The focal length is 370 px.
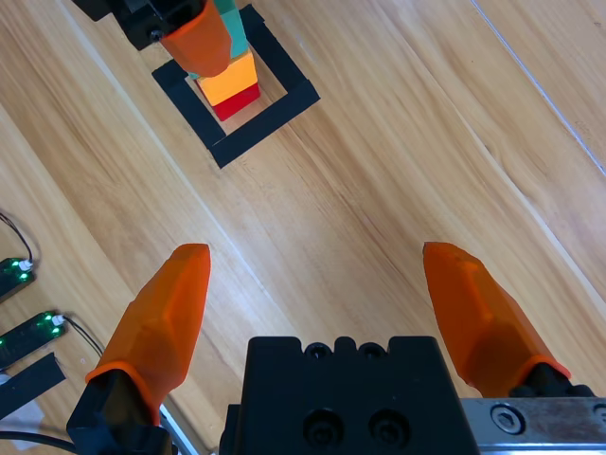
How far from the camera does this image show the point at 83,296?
0.305 meters

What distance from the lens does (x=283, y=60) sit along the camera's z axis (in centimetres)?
31.2

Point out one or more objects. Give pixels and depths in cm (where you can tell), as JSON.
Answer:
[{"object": "black tape rectangle", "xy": [276, 118], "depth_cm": 31.0}, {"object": "green cube", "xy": [235, 35]}, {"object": "red cube", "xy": [239, 103], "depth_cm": 29.5}, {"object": "yellow cube", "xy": [227, 80], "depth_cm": 25.0}]

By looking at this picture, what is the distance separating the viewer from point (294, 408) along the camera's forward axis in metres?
0.067

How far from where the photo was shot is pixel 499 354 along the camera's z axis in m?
0.099

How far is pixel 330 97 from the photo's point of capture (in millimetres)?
310

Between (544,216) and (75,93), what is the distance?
1.338ft

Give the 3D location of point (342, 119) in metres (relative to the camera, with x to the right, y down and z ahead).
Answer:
(0.033, -0.096, 0.309)

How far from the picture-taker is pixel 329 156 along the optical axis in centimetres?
30.8

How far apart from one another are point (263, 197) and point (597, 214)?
0.278m

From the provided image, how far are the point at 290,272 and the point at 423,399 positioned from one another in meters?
0.239

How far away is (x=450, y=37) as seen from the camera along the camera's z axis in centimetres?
31.1

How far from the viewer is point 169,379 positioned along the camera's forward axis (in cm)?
10.0

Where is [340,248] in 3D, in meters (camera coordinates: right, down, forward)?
(0.031, 0.011, 0.305)

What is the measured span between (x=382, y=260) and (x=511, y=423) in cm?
23.5
